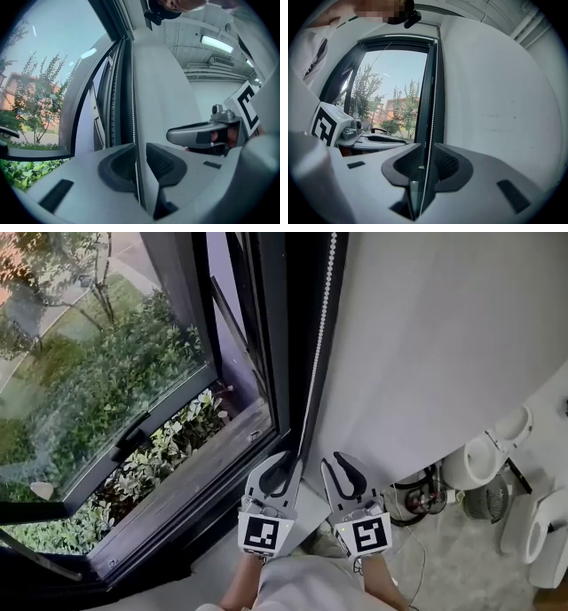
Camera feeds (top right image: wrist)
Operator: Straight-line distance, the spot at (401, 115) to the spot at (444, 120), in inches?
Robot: 12.8 in
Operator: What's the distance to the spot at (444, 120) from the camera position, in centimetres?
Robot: 21.0 cm
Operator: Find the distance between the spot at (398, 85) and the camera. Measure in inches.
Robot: 17.4 in
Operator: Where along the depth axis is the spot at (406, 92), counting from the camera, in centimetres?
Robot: 45.0 cm
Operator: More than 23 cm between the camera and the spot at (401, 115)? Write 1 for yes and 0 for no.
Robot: 1
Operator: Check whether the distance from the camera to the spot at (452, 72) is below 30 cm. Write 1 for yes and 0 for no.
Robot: 1
